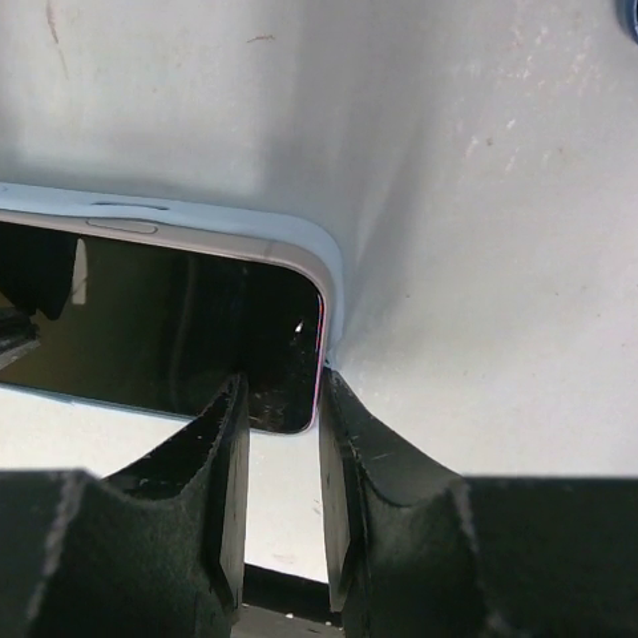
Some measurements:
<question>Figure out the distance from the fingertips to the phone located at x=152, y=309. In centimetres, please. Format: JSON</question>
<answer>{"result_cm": 4.2}</answer>
